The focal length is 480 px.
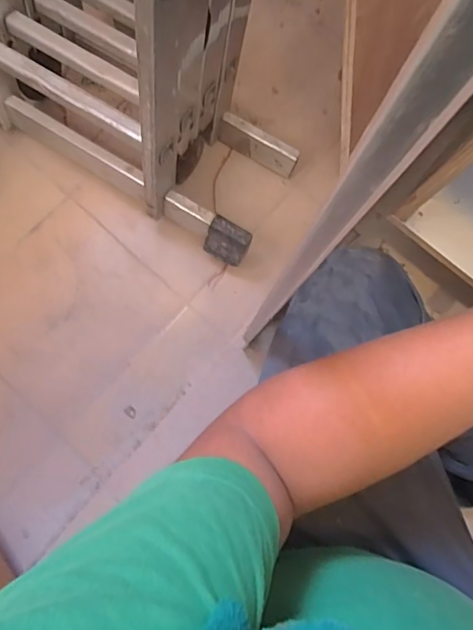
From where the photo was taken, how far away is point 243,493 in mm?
296

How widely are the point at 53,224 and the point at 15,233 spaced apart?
0.067 meters

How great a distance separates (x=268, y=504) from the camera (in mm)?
307

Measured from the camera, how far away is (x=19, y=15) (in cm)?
68.2

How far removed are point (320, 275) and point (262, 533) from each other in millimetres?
295

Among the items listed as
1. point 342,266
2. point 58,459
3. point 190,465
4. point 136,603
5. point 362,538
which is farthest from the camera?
point 58,459

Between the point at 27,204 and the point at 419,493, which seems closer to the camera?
the point at 419,493

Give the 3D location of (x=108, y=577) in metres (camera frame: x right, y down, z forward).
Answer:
(-0.057, 0.114, 0.230)

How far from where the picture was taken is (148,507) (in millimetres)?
283

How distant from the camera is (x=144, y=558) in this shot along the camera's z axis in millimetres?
243

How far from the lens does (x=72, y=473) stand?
2.599 feet

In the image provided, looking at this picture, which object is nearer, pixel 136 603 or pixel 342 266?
pixel 136 603

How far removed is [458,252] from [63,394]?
660 mm

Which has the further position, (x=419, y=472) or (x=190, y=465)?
(x=419, y=472)

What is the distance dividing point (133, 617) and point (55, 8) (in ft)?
2.665

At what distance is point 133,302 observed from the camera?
0.853 meters

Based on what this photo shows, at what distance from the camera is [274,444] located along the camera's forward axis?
1.070ft

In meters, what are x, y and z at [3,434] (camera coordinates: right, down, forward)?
(-0.376, 0.185, 0.796)

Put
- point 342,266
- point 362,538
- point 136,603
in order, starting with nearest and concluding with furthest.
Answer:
point 136,603 < point 362,538 < point 342,266

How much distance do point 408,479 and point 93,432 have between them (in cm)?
52.5

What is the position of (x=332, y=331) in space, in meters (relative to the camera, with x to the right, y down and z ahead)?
(0.095, 0.012, 0.490)

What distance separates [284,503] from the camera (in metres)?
0.333

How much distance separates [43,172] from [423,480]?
77.7cm
